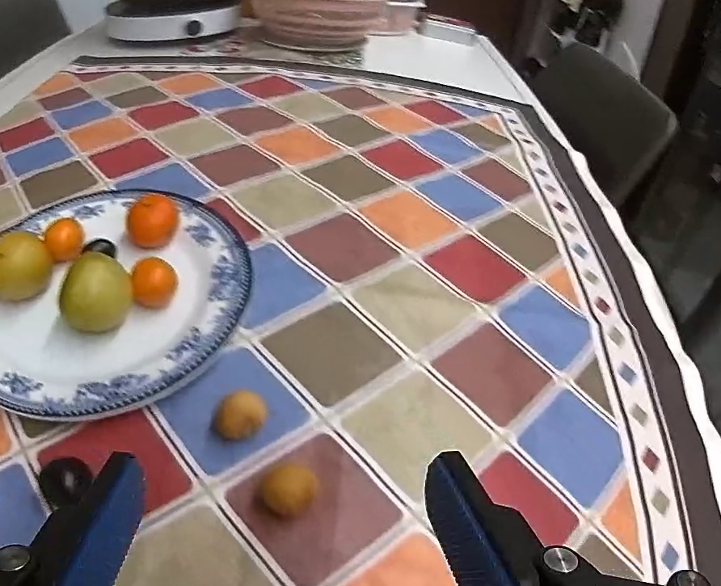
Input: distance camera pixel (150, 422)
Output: roughly 25.1 centimetres
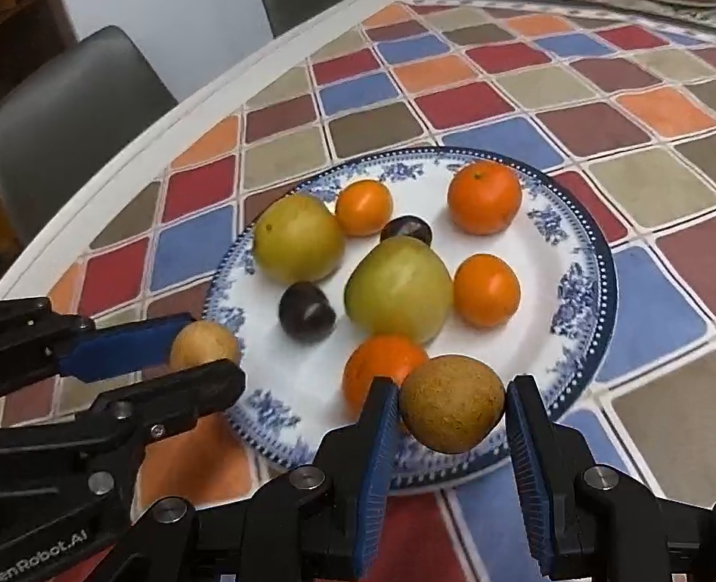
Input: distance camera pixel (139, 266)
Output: roughly 32.4 centimetres
